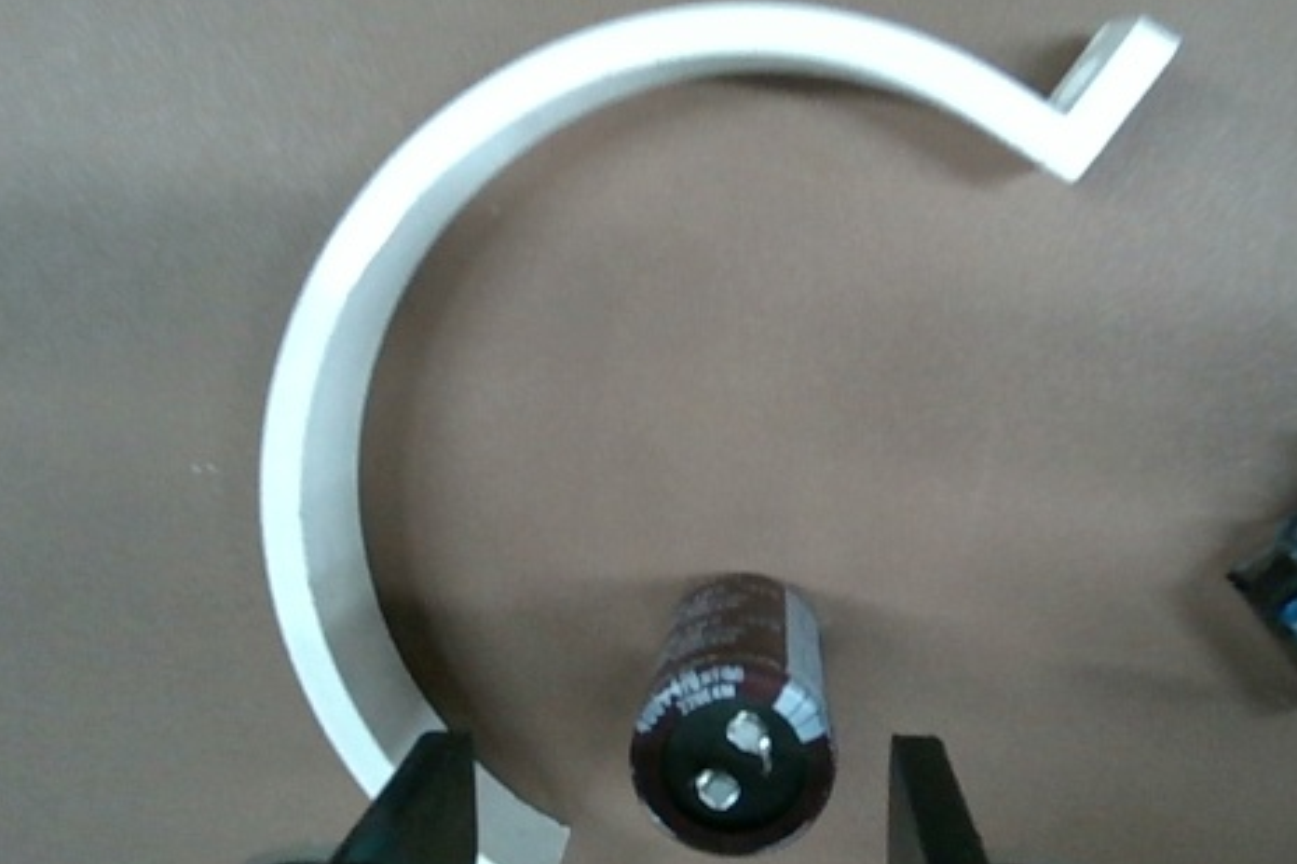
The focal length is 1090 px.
To push the white curved bracket away from the capacitor, which side of the white curved bracket does my hand go on, left or right, from the camera's view?
Right.
A sideways reach starts at the capacitor and ends at the white curved bracket. Which image direction is that, left or right?
Left.
